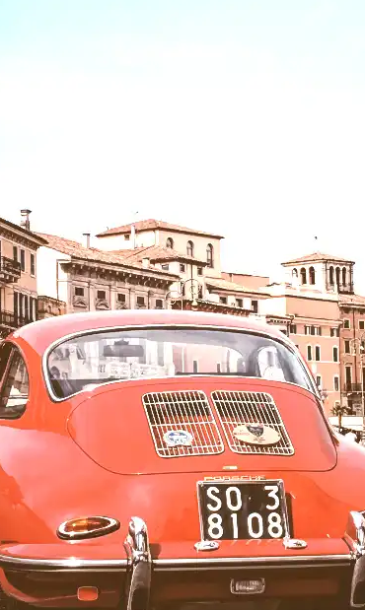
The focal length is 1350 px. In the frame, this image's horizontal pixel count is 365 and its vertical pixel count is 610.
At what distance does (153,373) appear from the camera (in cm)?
677

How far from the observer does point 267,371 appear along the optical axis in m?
7.05

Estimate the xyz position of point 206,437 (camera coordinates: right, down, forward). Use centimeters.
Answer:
(11, 61, 622)

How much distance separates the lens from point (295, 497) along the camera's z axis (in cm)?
612

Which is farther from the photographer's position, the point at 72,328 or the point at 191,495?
the point at 72,328

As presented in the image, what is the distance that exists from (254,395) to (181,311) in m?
1.27

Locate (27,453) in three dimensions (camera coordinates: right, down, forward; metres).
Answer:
(-0.72, 0.69, 6.30)

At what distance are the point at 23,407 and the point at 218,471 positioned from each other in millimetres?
1222

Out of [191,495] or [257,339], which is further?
[257,339]

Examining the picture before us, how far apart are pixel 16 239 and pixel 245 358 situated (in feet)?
232

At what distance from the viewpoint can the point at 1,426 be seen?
22.6 feet

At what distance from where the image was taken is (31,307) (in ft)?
263

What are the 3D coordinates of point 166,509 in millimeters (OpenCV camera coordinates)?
(-71, 893, 5907)

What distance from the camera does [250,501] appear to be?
6.03m

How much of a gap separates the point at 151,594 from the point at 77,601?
33 centimetres

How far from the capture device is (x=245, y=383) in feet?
21.6

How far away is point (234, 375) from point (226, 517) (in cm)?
94

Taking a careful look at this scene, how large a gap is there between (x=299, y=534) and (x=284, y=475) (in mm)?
279

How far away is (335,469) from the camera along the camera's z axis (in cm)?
635

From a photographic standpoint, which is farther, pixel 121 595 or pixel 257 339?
pixel 257 339

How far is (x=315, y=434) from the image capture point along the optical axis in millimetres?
6522
